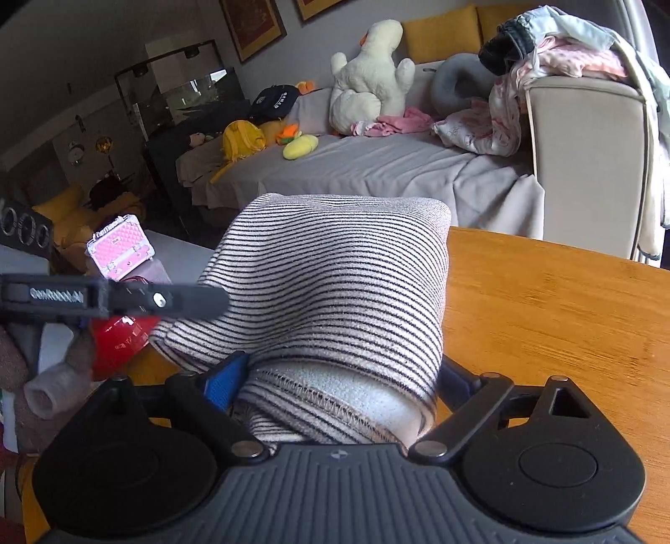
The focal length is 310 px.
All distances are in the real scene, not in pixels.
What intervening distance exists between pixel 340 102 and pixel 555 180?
1.15m

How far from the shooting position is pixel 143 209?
2046mm

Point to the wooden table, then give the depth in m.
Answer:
(565, 327), 0.160 m

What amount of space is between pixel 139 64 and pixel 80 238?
5.463ft

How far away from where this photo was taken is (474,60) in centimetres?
82.5

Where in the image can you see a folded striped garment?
[335, 293]

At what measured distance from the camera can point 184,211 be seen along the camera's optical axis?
2.18 metres

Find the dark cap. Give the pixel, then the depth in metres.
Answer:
(274,101), 1.702 metres

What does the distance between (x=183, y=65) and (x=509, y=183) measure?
9.753 ft

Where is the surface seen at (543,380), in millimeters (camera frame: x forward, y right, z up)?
(140, 113, -53)

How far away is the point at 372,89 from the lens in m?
1.15

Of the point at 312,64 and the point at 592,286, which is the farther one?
the point at 312,64

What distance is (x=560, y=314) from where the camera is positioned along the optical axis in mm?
169

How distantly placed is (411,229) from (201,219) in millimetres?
2374

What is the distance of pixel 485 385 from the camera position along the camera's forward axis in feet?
0.28

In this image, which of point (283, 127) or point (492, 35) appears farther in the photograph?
point (283, 127)

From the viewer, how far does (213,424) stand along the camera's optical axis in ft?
0.21

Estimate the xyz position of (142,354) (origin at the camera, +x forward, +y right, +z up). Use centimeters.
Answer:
(27.3, -20.3, -7.3)

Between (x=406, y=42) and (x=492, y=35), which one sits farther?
(x=406, y=42)

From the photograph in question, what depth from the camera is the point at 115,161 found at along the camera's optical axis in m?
3.25
